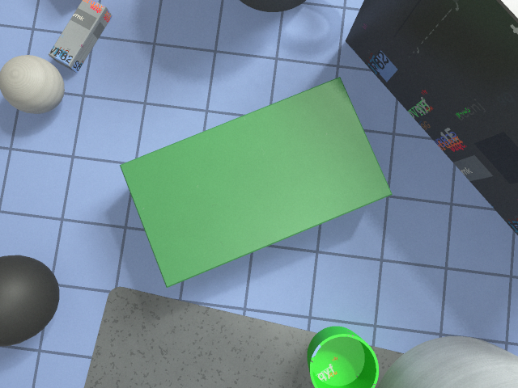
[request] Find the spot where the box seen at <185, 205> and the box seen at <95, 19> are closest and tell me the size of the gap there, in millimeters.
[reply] 93
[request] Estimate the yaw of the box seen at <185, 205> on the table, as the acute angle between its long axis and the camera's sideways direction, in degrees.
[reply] 22
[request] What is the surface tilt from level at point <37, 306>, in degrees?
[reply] 64
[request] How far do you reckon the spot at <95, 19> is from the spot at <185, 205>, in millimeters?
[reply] 161
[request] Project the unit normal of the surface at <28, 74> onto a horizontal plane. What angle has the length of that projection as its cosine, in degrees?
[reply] 66
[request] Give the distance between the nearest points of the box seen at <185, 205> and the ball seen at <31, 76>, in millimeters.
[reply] 75
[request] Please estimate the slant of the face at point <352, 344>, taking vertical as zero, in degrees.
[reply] 90
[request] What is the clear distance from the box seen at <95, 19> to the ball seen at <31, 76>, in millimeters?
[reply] 6
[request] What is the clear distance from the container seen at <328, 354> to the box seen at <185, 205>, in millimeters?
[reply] 70
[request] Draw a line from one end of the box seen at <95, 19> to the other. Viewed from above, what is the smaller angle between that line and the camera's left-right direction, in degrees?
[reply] 61
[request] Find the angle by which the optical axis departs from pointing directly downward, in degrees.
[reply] 5
